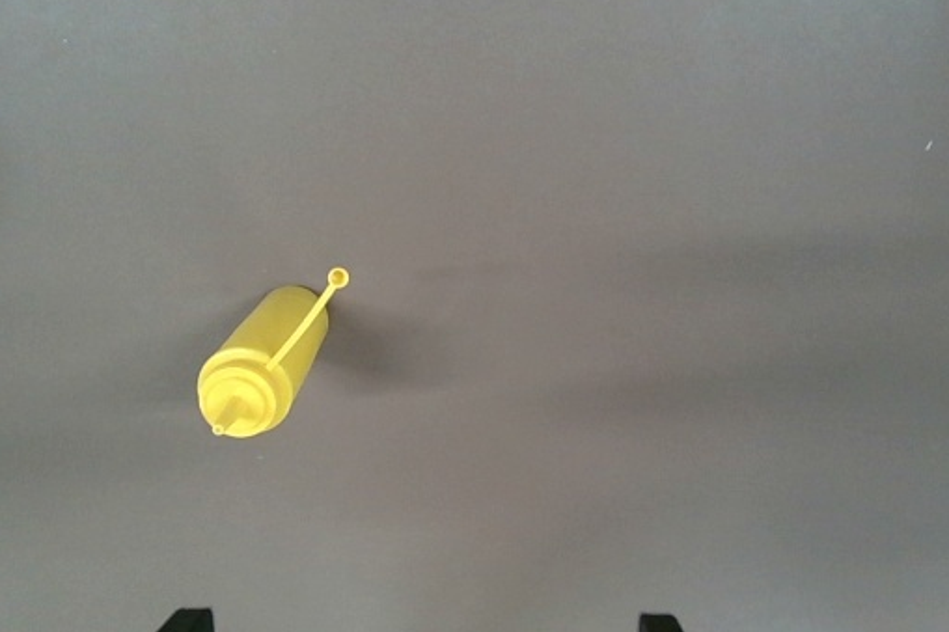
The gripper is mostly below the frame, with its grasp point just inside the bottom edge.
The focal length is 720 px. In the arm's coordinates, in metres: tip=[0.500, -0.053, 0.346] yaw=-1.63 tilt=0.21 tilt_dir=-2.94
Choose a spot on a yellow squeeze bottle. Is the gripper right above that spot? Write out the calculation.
Yellow squeeze bottle: at (248, 383)
Spot straight below the gripper: (429, 292)
Gap right in the picture ≈ -0.090 m
Gap up in the picture ≈ -0.010 m
Picture right, in the arm's axes = (cos(yaw), sin(yaw)) = (cos(-1.63), sin(-1.63)) = (-0.059, -0.998)
Picture up, in the arm's axes = (-sin(yaw), cos(yaw)) = (0.998, -0.059)
Move = gap right * picture right + gap up * picture up = -0.090 * (-0.059, -0.998) + (-0.010) * (0.998, -0.059) = (-0.005, 0.090) m
Target = tip + move = (0.500, -0.053) + (-0.005, 0.090) = (0.495, 0.037) m
Distance to move = sqrt((-0.005)^2 + 0.090^2) = 0.090 m
Lined up (within 0.02 m)? 0.090 >= 0.02, so no
